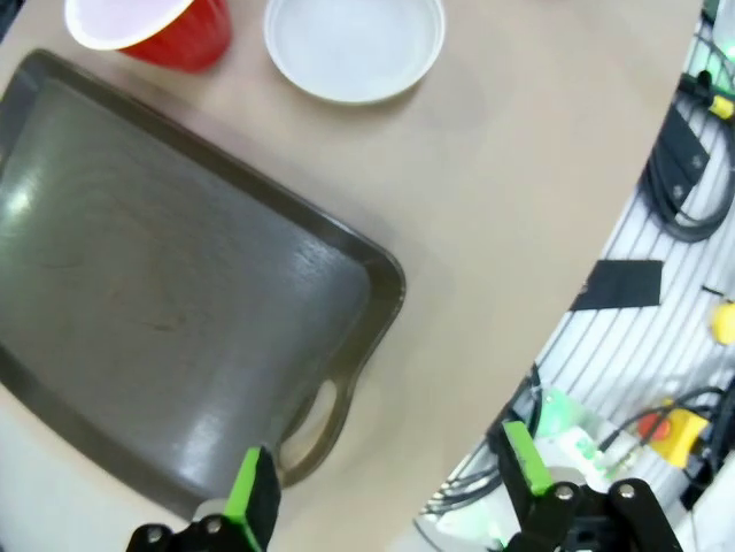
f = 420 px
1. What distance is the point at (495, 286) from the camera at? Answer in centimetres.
Depth: 32.3 centimetres.
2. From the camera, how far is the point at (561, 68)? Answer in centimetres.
It's about 29.6 centimetres away.
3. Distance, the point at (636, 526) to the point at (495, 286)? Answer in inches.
Estimated: 10.4 inches.
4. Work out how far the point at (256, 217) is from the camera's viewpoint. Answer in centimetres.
The depth is 28.0 centimetres.
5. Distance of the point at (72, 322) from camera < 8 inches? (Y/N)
N
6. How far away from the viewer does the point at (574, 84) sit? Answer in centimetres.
30.0 centimetres, roughly.
